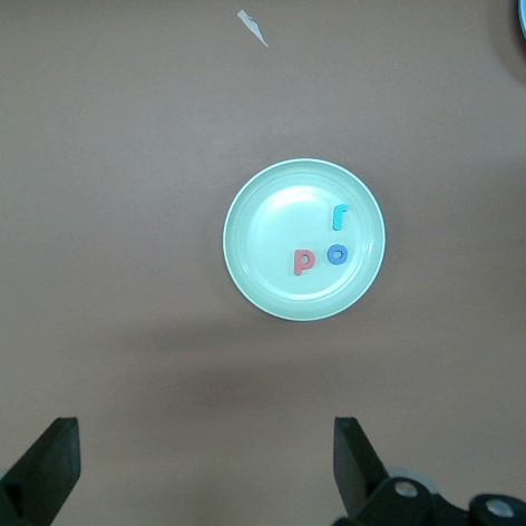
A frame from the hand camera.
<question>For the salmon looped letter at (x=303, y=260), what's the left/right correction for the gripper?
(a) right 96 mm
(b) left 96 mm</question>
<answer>a</answer>
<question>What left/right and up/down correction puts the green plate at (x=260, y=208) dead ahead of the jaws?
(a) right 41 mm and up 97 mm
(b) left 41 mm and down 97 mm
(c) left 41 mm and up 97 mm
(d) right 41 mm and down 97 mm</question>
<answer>a</answer>
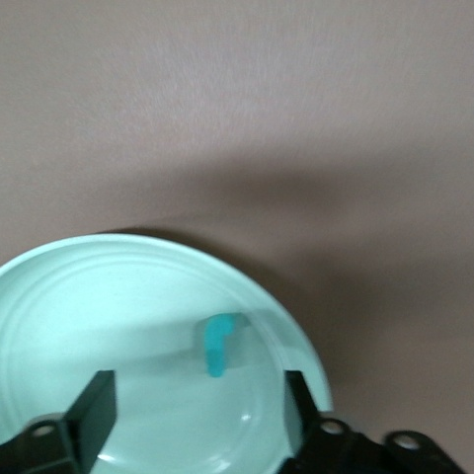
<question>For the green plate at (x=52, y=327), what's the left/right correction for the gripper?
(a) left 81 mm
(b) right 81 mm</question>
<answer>a</answer>
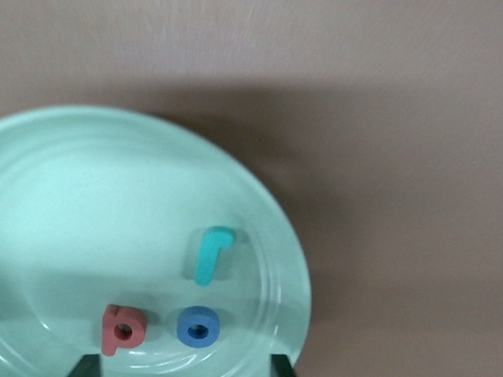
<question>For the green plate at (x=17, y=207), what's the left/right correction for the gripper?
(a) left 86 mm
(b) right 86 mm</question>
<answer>a</answer>
